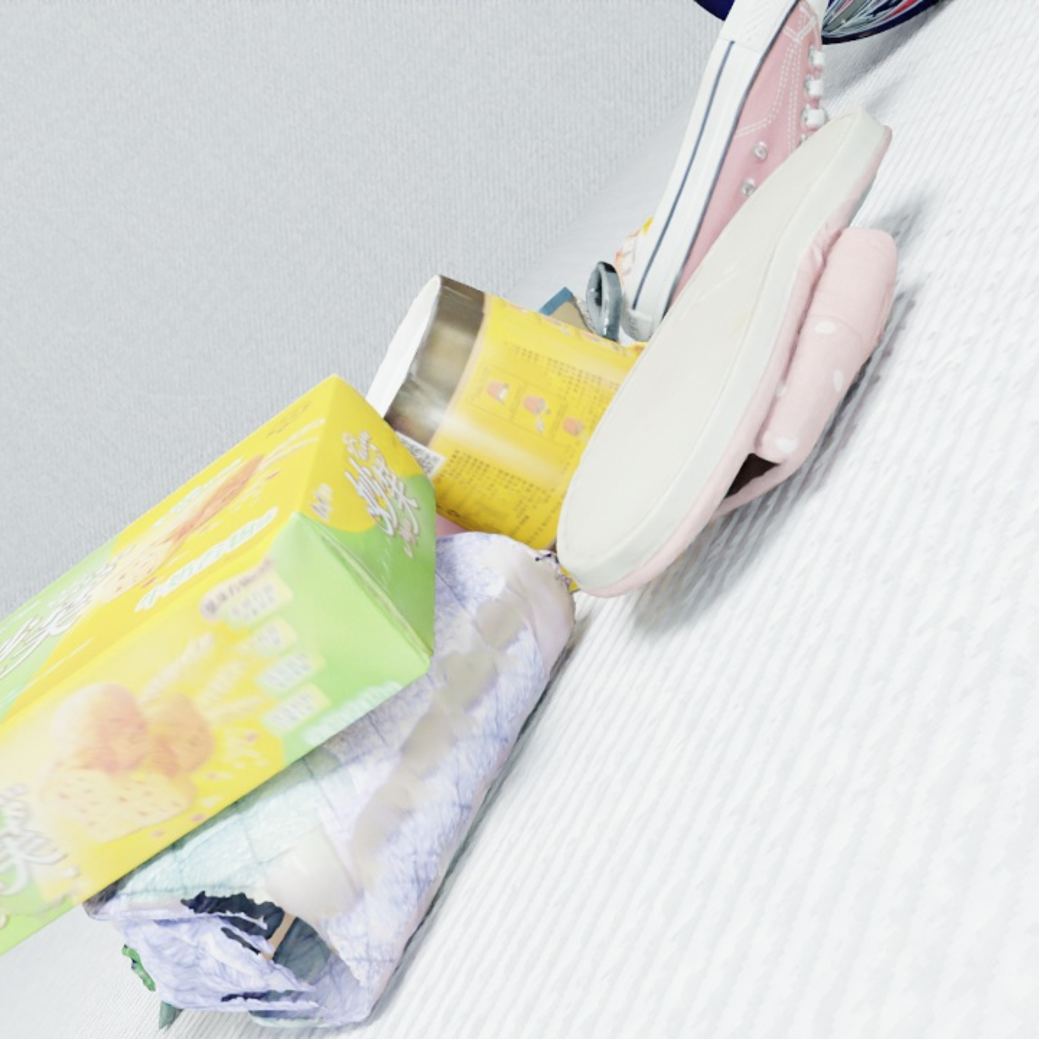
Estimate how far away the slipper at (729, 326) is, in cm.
50.4
